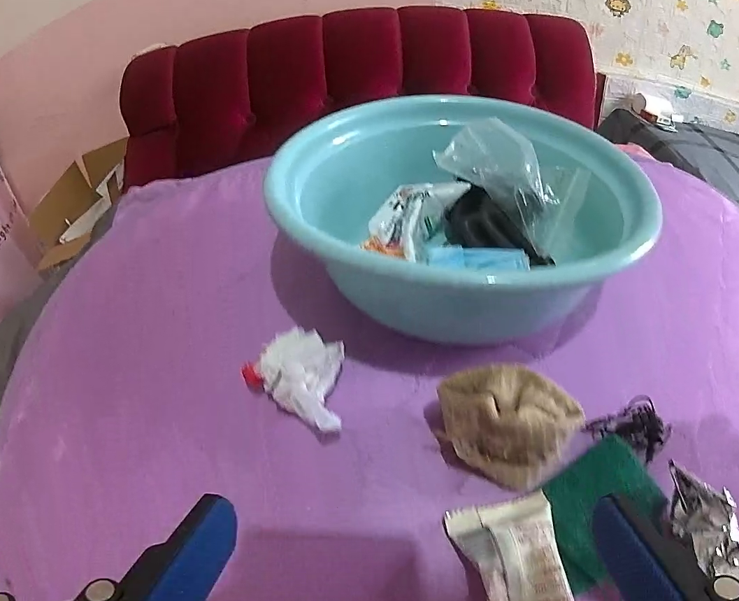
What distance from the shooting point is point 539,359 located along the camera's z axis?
26.9cm

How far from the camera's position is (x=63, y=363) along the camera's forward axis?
292mm

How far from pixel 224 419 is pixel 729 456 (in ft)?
1.09

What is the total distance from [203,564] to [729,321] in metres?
0.39

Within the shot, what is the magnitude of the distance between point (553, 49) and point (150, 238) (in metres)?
1.07

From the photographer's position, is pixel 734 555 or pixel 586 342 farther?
pixel 586 342

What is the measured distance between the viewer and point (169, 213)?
430 millimetres

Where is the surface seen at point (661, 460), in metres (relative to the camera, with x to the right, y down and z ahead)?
(0.176, 0.091, 0.203)

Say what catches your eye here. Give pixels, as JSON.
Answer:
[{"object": "bowl", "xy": [349, 289]}]

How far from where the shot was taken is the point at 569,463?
8.21 inches

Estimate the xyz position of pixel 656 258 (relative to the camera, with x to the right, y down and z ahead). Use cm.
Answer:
(25.9, -4.9, 33.1)

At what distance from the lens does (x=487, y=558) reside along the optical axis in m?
0.16

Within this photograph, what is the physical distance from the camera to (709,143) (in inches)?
40.01

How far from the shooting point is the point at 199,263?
0.36 meters

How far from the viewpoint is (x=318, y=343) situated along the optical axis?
23.3 centimetres

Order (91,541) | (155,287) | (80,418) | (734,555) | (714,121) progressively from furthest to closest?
(714,121), (155,287), (80,418), (91,541), (734,555)

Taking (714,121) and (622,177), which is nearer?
(622,177)

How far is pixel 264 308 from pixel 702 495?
315 mm
